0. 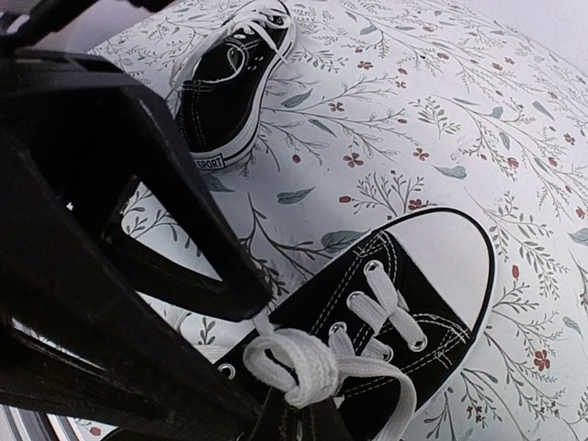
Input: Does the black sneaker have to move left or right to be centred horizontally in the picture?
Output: left
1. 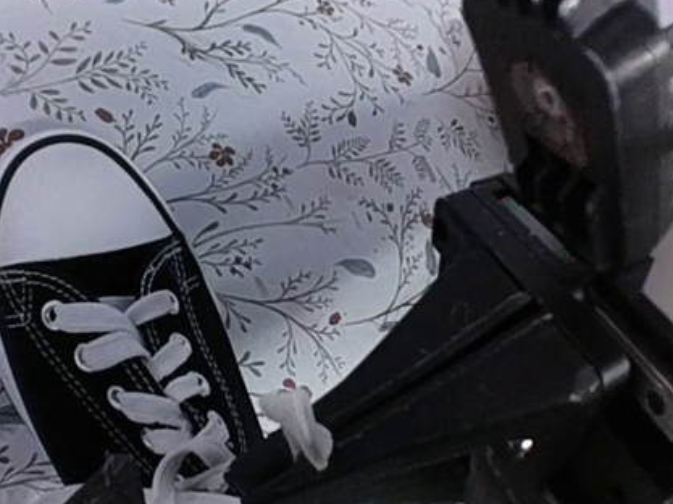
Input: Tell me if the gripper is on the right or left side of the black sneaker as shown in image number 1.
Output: right
